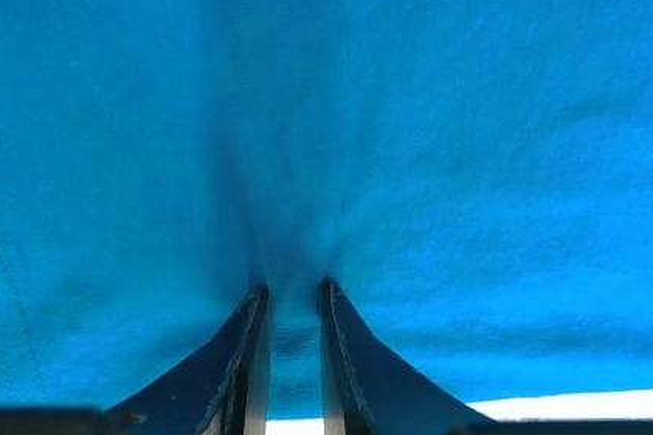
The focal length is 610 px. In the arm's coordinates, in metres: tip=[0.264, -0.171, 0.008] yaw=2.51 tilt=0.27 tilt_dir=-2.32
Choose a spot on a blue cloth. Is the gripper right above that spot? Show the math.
Blue cloth: at (120, 92)
Going straight down, the gripper lands at: (291, 296)
Offset right in the image ≈ -0.033 m
Offset up in the image ≈ 0.054 m
Image right, in the arm's axes = (cos(yaw), sin(yaw)) = (cos(2.51), sin(2.51)) = (-0.807, 0.590)
Image up, in the arm's axes = (-sin(yaw), cos(yaw)) = (-0.590, -0.807)
Move = offset right × image right + offset up × image up = -0.033 × (-0.807, 0.590) + 0.054 × (-0.590, -0.807) = (-0.005, -0.063) m
Target = tip + move = (0.264, -0.171) + (-0.005, -0.063) = (0.259, -0.234) m
Distance to move = √((-0.005)² + (-0.063)²) = 0.063 m
Lined up (within 0.02 m)? 0.063 ≥ 0.02, so no
